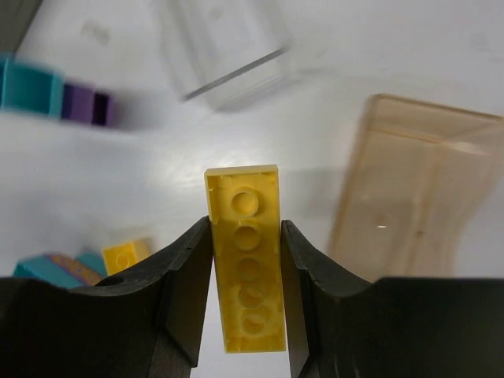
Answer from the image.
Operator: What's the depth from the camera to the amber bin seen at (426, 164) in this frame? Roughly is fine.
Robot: 0.24 m
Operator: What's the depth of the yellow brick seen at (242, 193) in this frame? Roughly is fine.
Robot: 0.13 m
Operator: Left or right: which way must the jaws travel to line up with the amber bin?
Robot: right
